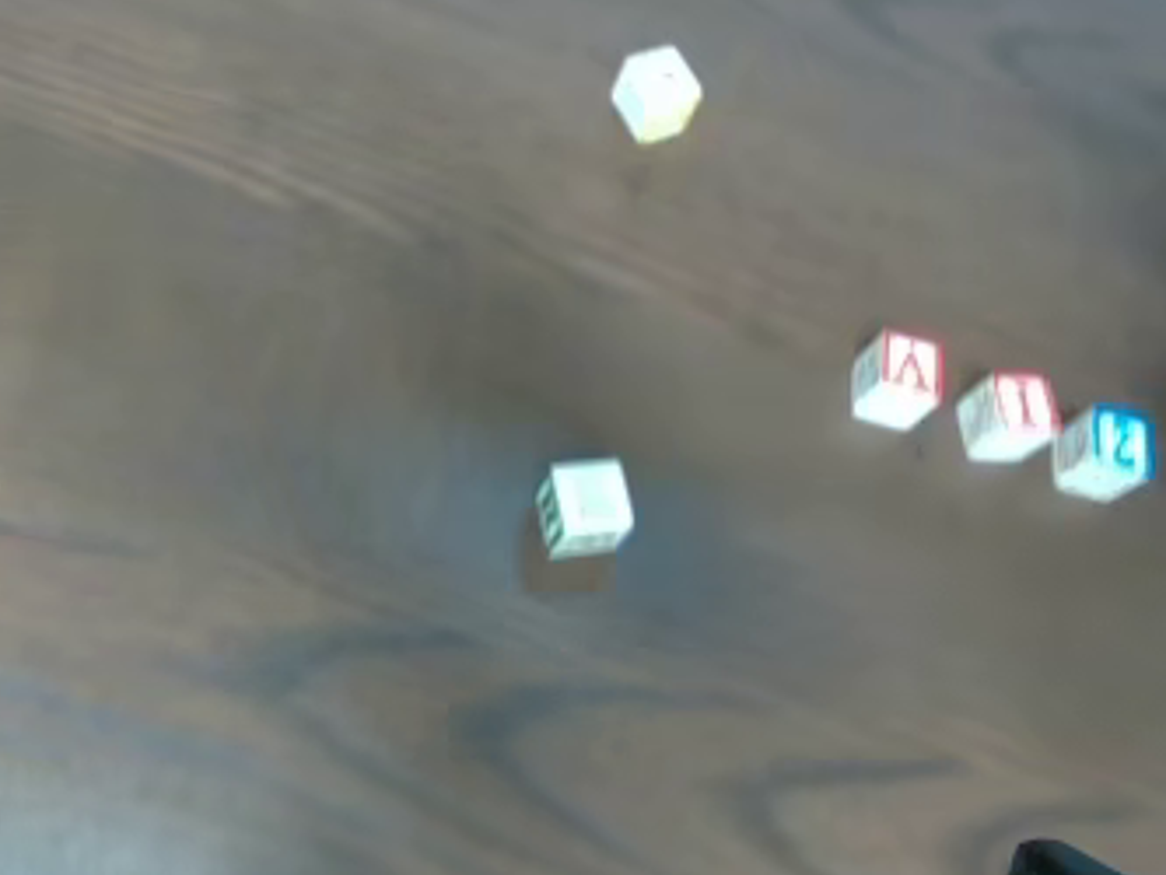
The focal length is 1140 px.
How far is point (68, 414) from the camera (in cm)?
47.3
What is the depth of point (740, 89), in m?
0.605
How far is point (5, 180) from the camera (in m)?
0.510
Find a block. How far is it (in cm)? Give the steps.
Position in the image: (905, 365)
Edge pixels: (896, 330), (896, 428)
Span in the image = 428 - 330 = 98 px
Real span: about 4.6 cm
Depth = focal length * real span / span in the image = 1140 * 4.6 / 98 = 53.5 cm
